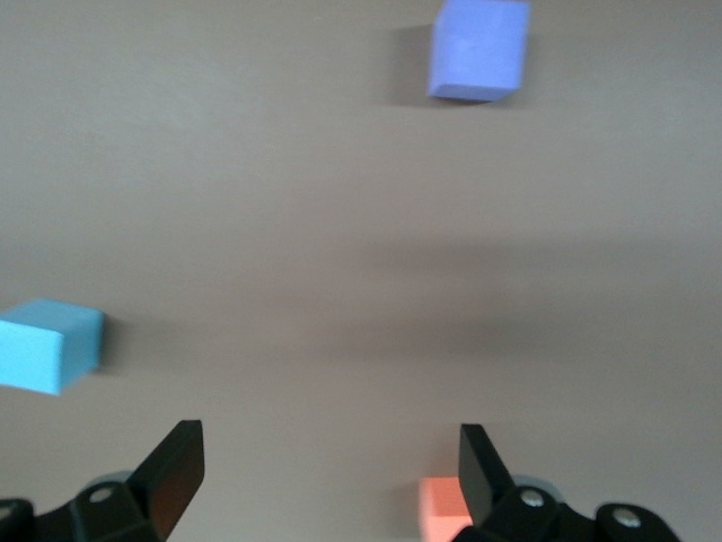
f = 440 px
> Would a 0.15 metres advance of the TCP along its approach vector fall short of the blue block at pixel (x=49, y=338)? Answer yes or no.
Yes
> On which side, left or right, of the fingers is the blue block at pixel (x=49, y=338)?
Left, I think.
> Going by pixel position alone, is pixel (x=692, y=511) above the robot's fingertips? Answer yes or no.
No.
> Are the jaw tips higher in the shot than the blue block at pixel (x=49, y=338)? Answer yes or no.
No.
